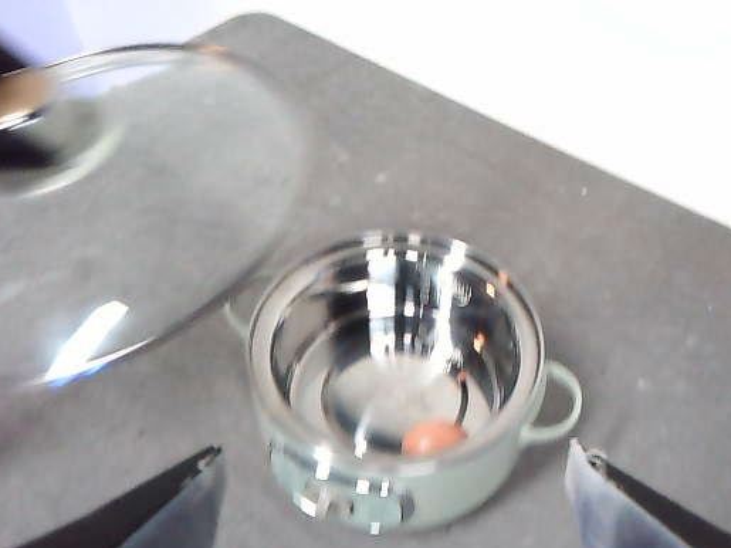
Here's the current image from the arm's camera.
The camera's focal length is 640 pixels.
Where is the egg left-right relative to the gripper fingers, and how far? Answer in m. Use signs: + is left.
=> -0.019
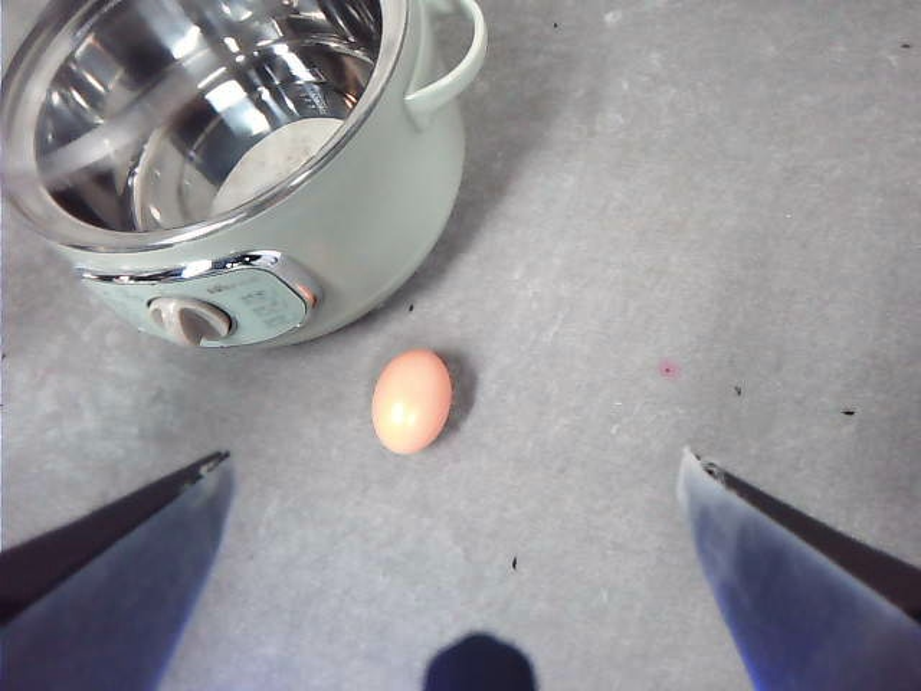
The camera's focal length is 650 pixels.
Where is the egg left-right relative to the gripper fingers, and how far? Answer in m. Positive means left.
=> 0.032
